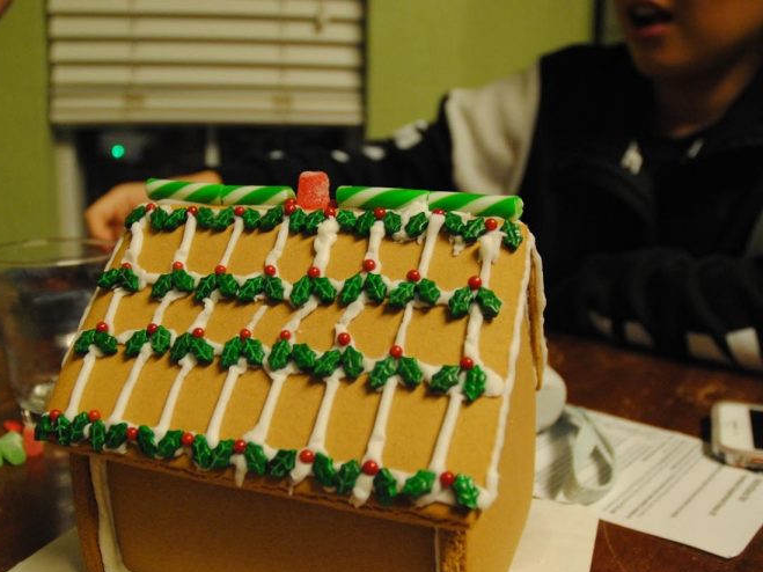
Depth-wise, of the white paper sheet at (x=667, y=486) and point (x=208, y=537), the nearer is point (x=208, y=537).
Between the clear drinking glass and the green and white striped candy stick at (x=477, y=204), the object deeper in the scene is the clear drinking glass.
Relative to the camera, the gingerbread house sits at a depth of 289 millimetres.
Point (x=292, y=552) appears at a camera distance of 307 millimetres.
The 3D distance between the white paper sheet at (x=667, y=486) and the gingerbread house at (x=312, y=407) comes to 200 millimetres.
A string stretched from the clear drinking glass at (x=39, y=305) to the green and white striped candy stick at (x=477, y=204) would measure 276 millimetres.
